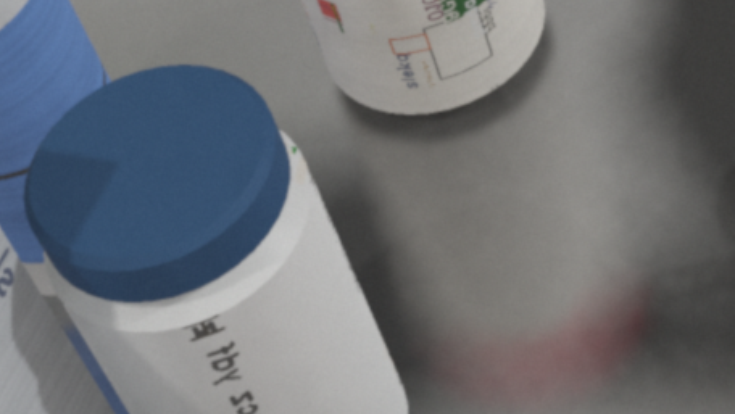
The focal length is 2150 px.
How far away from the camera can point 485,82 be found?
0.58 metres

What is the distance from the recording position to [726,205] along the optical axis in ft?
1.79

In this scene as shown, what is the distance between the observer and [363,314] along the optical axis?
49.2 cm

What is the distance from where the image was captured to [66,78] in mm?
538

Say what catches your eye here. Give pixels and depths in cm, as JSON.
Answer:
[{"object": "jar", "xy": [218, 300], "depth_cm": 44.5}]

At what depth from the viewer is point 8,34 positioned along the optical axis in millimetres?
516

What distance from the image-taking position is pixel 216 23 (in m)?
0.64

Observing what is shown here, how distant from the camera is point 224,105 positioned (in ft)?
1.49

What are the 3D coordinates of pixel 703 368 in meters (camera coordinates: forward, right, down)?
(0.518, 0.080, 0.038)

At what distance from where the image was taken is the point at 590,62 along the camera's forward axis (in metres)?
0.59

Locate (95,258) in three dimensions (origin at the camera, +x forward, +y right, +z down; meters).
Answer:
(0.437, -0.055, 0.010)
